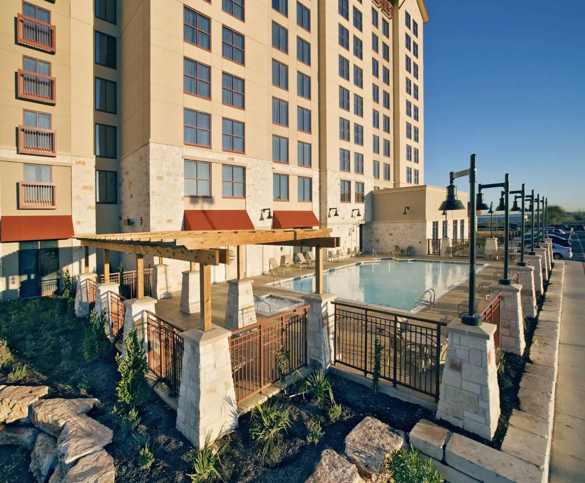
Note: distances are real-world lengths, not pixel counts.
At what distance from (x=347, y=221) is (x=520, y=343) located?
21373 mm

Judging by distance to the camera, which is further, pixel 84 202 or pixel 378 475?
pixel 84 202

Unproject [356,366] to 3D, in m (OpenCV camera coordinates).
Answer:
(1.53, 2.97, 7.16)

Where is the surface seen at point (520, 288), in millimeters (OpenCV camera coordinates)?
(6383, 1322, 8445)

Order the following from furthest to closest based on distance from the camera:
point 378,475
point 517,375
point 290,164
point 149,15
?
point 290,164, point 149,15, point 517,375, point 378,475

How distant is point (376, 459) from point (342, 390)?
2.11 metres

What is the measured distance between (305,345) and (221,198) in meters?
12.8

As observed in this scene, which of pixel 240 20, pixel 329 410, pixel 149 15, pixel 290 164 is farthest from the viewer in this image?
pixel 290 164

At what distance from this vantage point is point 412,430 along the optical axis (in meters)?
4.97

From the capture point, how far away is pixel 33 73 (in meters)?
15.7

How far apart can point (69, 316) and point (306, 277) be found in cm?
1259

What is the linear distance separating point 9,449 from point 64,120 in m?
16.5

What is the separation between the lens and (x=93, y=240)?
10.6 metres

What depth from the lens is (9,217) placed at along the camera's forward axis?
1502cm

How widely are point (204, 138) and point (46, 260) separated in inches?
430

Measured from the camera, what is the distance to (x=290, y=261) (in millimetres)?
22750

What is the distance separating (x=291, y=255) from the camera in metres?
23.5

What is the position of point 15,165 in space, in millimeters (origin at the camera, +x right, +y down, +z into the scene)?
(-13986, -3826, 15273)

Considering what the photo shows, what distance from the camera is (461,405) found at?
510cm

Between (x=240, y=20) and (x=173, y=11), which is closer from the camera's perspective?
(x=173, y=11)

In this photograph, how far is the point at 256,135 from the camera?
20031mm

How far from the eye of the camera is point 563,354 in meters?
8.09

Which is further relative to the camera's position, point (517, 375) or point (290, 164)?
point (290, 164)
